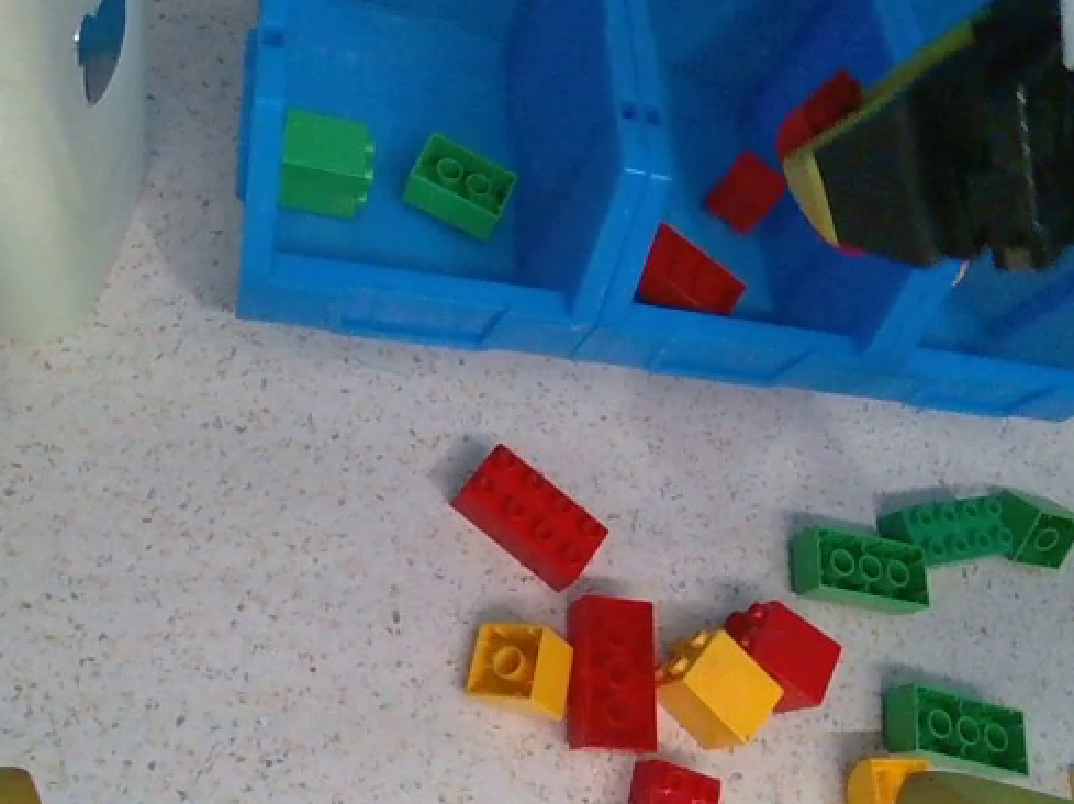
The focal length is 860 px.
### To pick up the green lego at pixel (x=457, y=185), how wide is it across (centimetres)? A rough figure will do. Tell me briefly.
Around 5 centimetres across.

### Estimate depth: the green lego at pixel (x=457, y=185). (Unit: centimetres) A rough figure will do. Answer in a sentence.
I'd estimate 43 centimetres.

